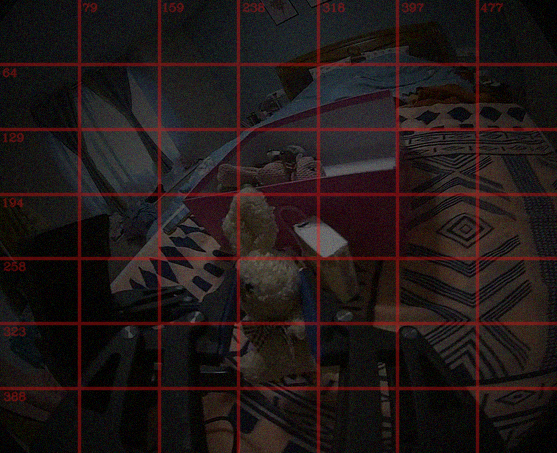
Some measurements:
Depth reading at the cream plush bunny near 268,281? 104 mm
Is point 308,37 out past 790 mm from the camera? yes
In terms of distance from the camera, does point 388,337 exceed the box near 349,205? no
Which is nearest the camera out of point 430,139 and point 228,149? point 430,139
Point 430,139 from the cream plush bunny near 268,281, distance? 383 mm
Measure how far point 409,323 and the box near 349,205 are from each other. 115 mm
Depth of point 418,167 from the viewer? 276 mm
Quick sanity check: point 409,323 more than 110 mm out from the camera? yes
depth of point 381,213 169 mm
